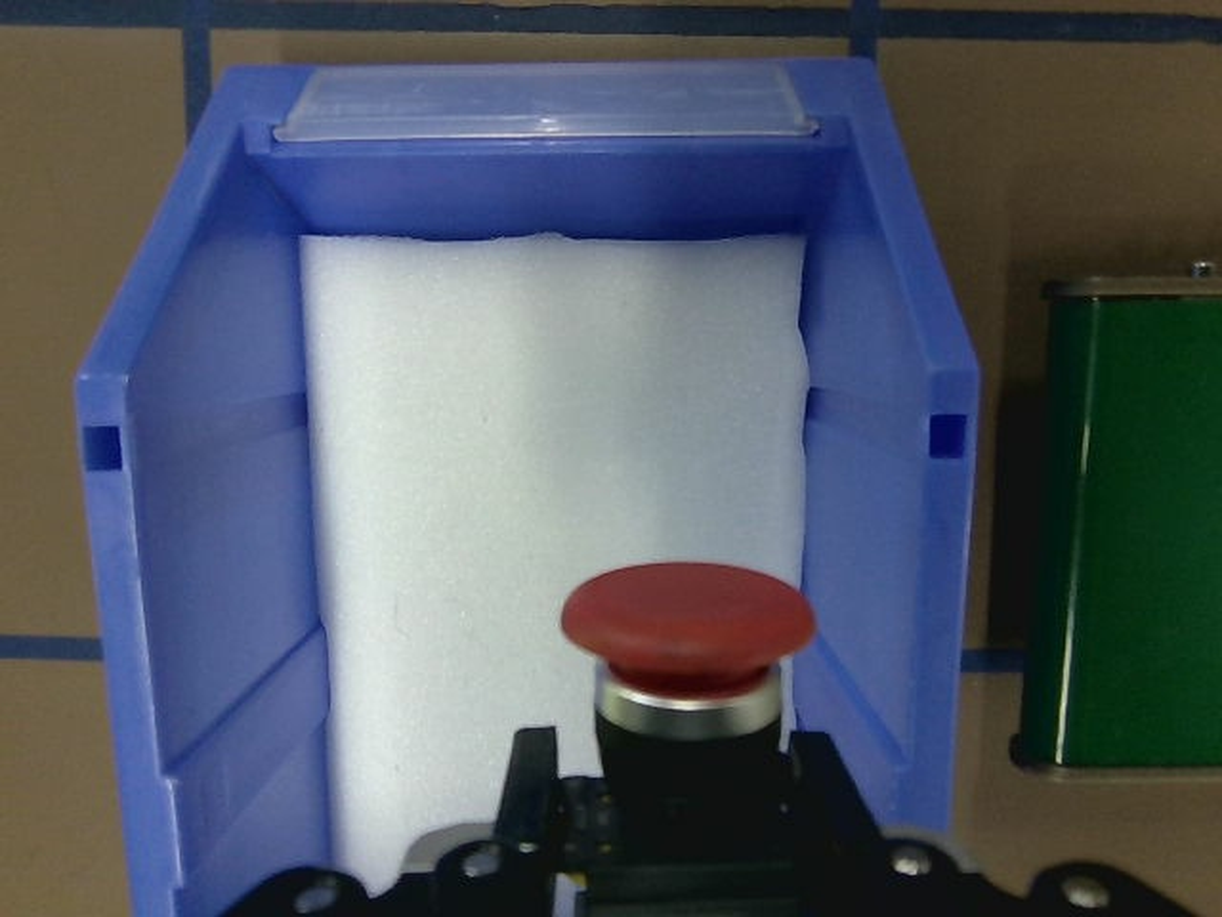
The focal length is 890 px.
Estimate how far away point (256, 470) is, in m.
0.269
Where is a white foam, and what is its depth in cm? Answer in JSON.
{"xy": [545, 411], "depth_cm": 30.6}
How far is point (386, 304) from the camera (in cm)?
30.1
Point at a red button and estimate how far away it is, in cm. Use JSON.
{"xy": [676, 629], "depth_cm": 12.4}
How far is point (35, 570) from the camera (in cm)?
34.2
